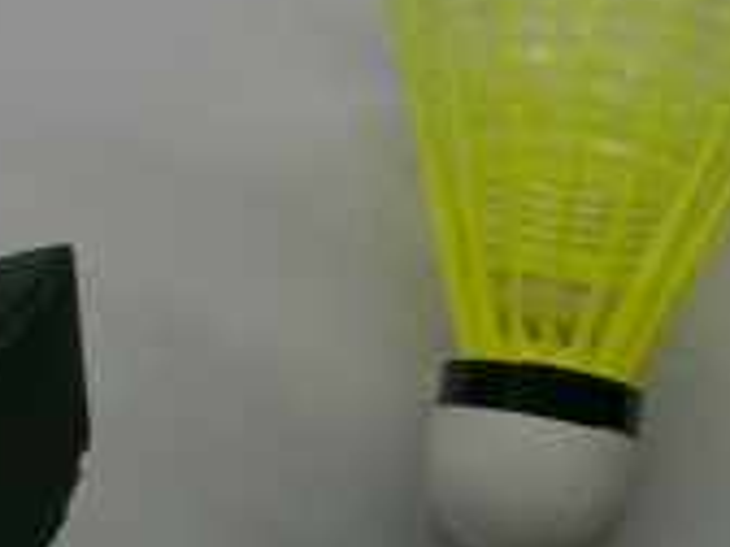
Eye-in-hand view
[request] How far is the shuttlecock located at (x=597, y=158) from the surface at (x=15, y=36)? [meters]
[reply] Looks like 0.116 m.
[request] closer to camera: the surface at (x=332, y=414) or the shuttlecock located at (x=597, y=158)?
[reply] The shuttlecock located at (x=597, y=158) is nearer.
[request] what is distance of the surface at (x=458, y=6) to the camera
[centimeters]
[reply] About 12.0 cm.
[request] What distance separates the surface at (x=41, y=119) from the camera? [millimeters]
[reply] Estimated at 167 mm.
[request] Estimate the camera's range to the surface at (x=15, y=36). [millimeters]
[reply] Maybe 176 mm.
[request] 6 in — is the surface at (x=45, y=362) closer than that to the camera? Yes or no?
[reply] yes
